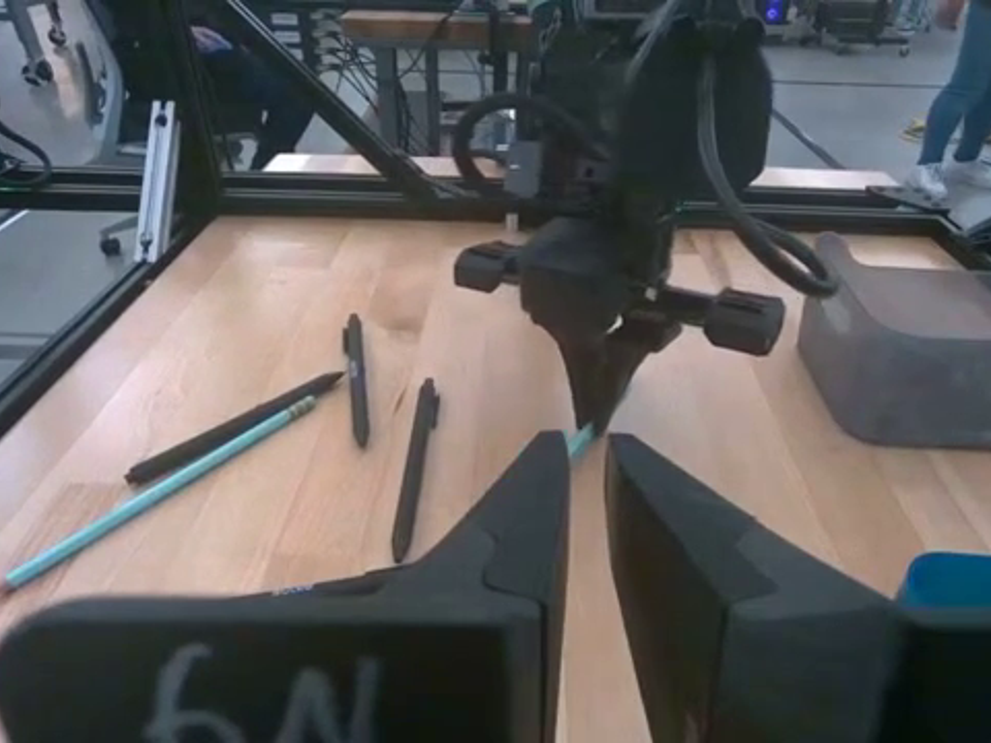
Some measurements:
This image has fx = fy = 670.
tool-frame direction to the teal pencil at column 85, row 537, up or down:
down
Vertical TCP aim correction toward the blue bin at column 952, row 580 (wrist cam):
down
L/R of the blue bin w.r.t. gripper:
right
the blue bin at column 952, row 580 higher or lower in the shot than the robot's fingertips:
lower
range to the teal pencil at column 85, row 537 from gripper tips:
321 millimetres
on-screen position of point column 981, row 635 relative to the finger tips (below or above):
below
